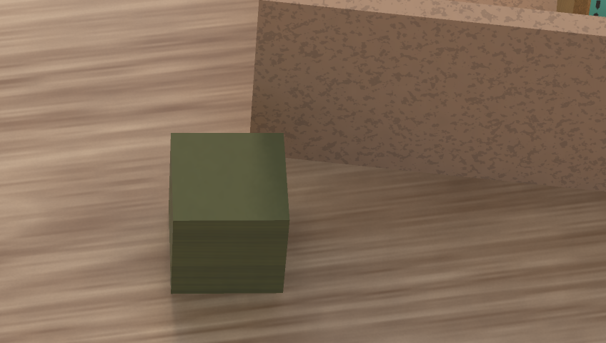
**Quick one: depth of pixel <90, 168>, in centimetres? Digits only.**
78.8

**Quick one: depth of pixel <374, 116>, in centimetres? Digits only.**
77.7

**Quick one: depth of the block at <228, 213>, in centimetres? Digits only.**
73.0

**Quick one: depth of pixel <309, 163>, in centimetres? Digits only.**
79.6

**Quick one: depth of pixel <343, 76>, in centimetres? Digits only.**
76.4

